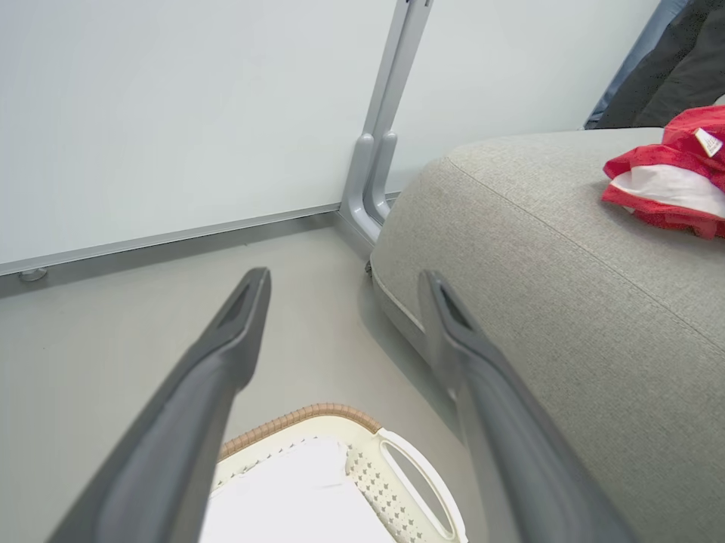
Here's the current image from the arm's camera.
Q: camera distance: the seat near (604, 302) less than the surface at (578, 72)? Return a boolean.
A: True
